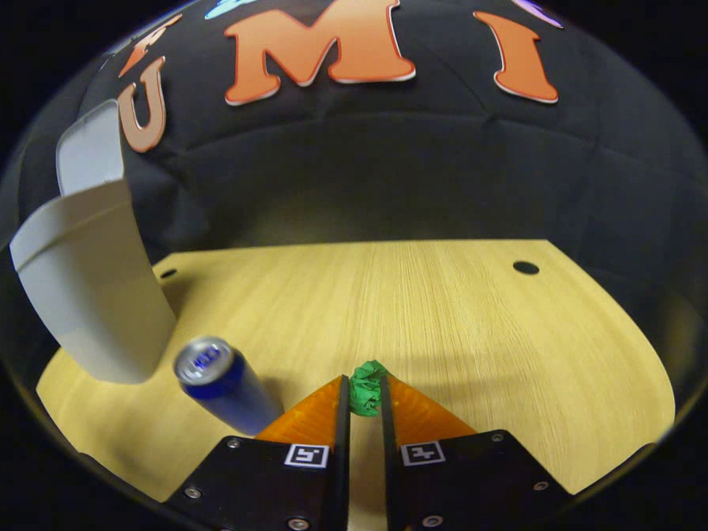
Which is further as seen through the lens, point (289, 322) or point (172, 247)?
point (172, 247)

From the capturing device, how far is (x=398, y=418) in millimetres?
88

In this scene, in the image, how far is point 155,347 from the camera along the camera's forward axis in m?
0.24

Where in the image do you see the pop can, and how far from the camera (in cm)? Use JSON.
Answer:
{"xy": [224, 382], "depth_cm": 12.8}

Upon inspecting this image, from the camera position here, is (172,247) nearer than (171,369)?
No

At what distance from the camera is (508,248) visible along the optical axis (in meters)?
0.47

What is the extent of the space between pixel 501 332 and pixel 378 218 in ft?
1.12

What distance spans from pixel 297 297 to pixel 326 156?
292 mm

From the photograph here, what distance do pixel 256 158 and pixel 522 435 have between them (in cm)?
61.5

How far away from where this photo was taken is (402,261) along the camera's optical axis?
45.1cm

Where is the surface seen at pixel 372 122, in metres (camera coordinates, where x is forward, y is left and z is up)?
(0.381, -0.033, 0.289)

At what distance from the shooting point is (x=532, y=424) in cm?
14.1

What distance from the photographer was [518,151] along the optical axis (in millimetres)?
373

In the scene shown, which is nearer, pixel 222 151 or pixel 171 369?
pixel 171 369

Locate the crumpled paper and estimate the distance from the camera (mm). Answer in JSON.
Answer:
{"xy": [366, 385], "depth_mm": 132}

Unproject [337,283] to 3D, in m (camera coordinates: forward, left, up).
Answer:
(0.399, 0.026, -0.033)

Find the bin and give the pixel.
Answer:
[86,289]

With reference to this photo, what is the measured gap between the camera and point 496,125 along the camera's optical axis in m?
0.35

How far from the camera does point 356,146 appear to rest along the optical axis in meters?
0.41

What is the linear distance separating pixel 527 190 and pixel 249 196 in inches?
23.48
